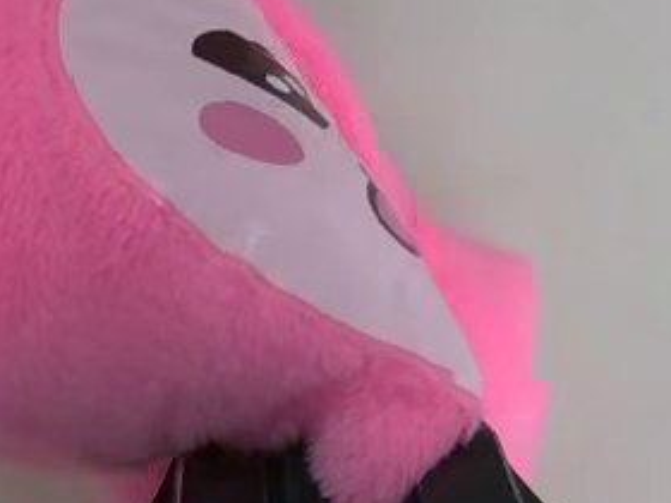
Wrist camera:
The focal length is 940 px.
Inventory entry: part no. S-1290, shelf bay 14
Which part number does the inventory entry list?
The entry lists part number S-1290.
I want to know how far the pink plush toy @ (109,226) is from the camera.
About 7 centimetres.
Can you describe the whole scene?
A fuzzy pink plush toy with a smooth, pale cartoon face fills much of the left and middle of the view. Dark gripper parts show at the bottom edge, next to a small tuft of pink plush. The background is a plain, pale grey surface, and parts of the image are blurry.
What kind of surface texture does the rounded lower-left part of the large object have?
It has a soft, fuzzy texture like short plush fur.
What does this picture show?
It shows a close-up of a pink plush toy with a pale printed face, seen at a tilt against a plain greyish background.
